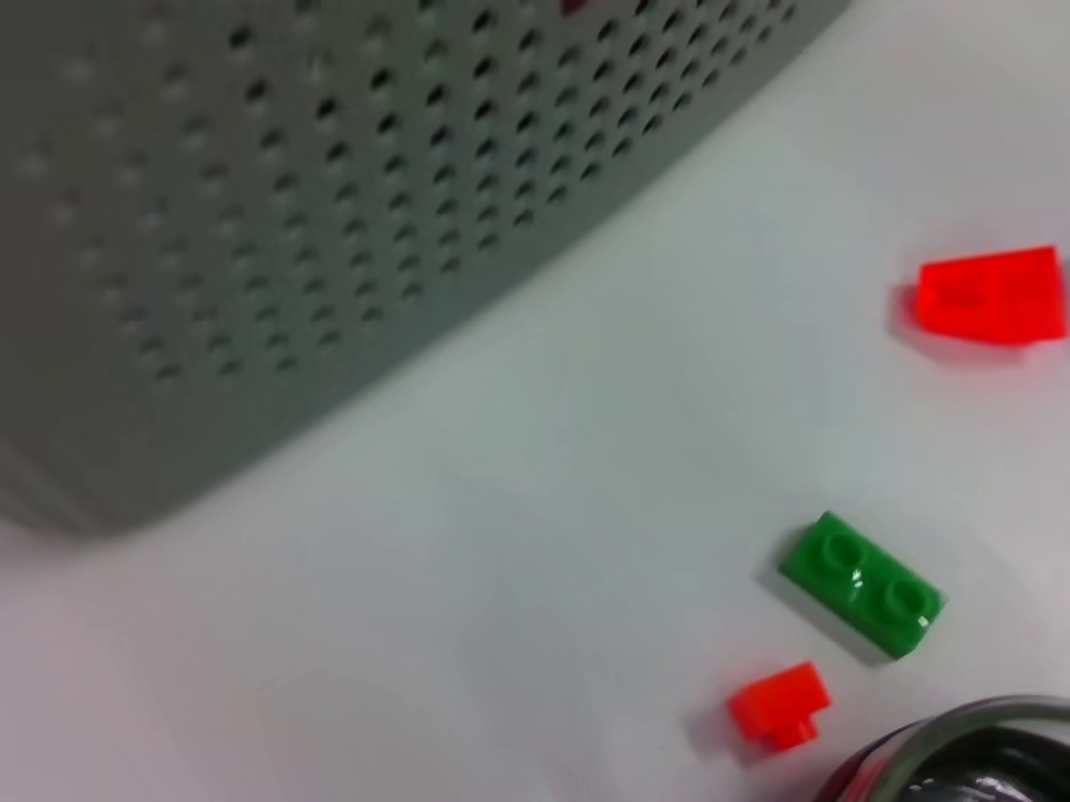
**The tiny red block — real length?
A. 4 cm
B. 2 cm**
B

